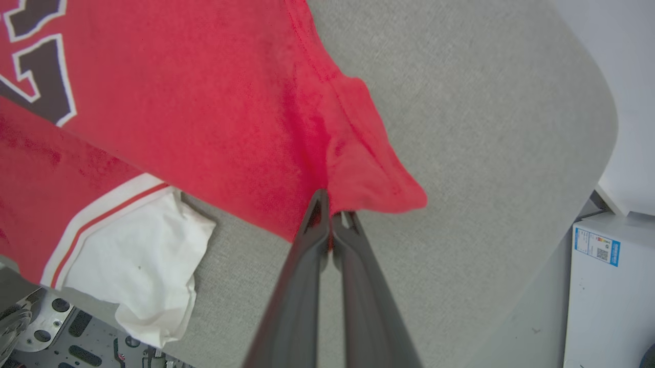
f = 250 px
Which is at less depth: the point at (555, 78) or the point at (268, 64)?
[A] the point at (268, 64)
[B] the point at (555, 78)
[A] the point at (268, 64)
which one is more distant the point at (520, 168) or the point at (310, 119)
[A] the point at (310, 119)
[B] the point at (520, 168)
[B] the point at (520, 168)
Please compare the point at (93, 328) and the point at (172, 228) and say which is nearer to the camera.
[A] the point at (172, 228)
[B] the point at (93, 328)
[A] the point at (172, 228)
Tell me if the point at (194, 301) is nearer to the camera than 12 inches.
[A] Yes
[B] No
[A] Yes
